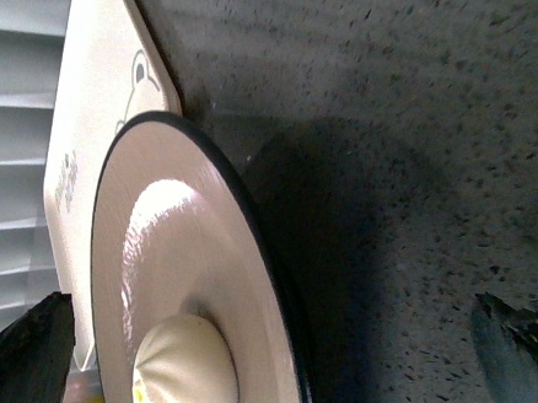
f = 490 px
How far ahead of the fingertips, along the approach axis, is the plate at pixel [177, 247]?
13.5 centimetres
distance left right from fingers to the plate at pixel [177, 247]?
Left: 3.1 centimetres
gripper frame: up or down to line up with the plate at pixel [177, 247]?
Down
